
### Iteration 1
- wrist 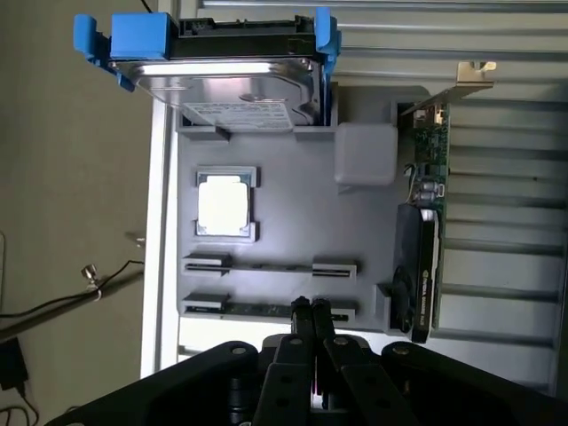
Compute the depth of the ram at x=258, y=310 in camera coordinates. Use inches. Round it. approx. 12 inches
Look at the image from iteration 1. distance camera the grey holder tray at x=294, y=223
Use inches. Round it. approx. 12 inches
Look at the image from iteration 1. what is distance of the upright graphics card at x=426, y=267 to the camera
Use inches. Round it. approx. 9 inches

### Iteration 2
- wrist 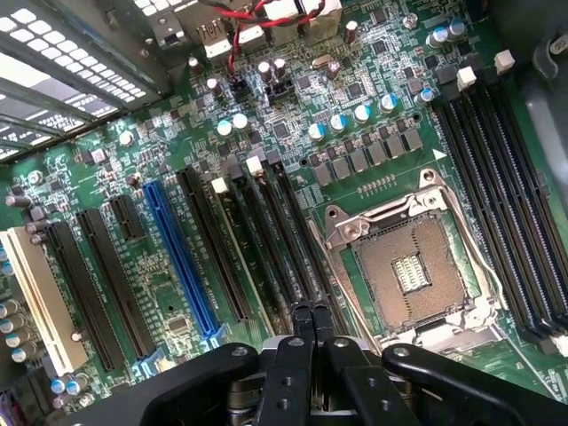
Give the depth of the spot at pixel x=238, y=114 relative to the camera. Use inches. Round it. approx. 8 inches
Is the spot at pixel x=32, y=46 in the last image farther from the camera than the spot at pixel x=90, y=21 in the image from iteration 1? no
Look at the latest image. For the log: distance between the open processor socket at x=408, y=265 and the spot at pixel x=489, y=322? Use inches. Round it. approx. 2 inches
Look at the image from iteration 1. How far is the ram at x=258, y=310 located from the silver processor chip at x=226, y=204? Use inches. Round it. approx. 4 inches
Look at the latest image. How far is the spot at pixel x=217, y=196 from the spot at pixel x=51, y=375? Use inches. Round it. approx. 6 inches
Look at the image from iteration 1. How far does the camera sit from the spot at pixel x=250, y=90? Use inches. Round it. approx. 7 inches
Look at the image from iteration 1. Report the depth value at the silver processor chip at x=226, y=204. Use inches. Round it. approx. 12 inches
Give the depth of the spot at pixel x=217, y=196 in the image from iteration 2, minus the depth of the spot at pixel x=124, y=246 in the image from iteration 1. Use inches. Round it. -42 inches
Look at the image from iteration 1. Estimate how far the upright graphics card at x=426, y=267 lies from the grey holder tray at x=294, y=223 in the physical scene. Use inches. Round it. approx. 5 inches
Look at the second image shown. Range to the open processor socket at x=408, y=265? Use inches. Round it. approx. 8 inches
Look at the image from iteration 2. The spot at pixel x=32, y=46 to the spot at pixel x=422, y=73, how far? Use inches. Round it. approx. 7 inches
